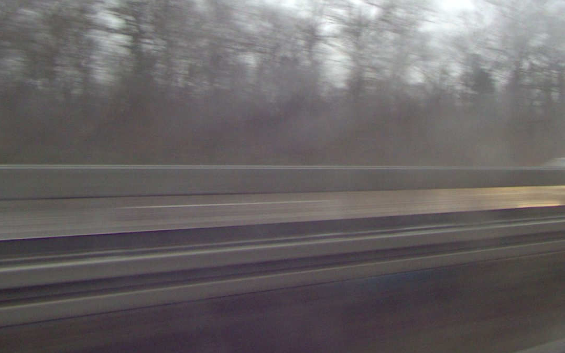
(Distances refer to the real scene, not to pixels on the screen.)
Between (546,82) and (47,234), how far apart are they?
52.7 meters

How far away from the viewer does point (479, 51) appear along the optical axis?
49.0m

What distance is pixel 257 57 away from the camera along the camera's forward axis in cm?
3539

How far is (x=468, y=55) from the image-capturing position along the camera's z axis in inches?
1957

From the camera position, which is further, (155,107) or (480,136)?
(480,136)

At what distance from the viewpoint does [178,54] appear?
27.5 metres

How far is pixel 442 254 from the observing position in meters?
4.51

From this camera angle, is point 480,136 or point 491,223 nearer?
point 491,223

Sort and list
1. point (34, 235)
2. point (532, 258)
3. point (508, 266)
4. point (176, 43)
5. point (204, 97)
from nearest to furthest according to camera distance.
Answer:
point (34, 235) < point (508, 266) < point (532, 258) < point (176, 43) < point (204, 97)

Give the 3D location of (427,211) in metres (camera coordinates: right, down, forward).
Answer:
(1.56, 0.36, 5.64)

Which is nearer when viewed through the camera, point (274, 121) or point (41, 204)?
point (41, 204)

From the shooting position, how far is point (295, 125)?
123 ft

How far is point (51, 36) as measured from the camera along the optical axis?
30227 millimetres

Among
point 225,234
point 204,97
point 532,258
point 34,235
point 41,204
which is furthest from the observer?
point 204,97

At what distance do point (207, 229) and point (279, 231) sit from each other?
0.61 meters

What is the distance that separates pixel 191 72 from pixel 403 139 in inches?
932

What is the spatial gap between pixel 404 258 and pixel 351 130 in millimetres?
39852

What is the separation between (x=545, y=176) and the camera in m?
5.59

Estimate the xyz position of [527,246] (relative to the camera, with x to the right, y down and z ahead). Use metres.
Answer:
(2.38, 0.65, 5.12)

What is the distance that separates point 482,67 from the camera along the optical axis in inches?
1945

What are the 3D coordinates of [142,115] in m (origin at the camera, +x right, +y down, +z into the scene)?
(-8.55, -3.60, 31.11)

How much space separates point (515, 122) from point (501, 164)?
165 feet

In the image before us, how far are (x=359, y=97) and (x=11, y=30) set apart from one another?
860 inches
